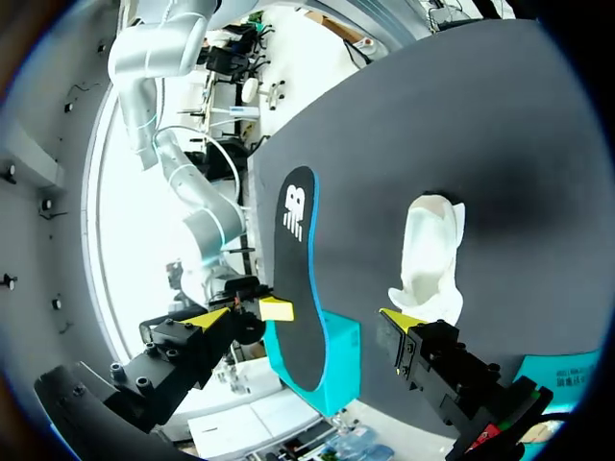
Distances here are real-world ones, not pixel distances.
<question>Let me check the distance from the point at 239,252 to the point at 370,69. Round it.</question>
<answer>roughly 294 cm</answer>
<question>When you look at this picture and think about how far things are from the camera, which would you say is nearer, the point at 239,252 or the point at 286,375?</question>
<answer>That would be the point at 286,375.</answer>
<question>In this image, which is closer: the point at 250,254 or the point at 370,69?</question>
<answer>The point at 370,69, it seems.</answer>
<question>Distance of the point at 392,226 relative to the point at 204,107? Round it.</question>
<answer>Close to 345 cm.</answer>
<question>How far is the point at 392,226 from me, looking through this camera? Round it.</question>
<answer>That's 40 cm.</answer>
<question>Is the point at 401,381 nearer the camera than the point at 204,107, or is it the reverse?</question>
<answer>The nearer one is the point at 401,381.</answer>
<question>The point at 250,254 and the point at 401,381: distance? Round it.</question>
<answer>roughly 304 cm</answer>
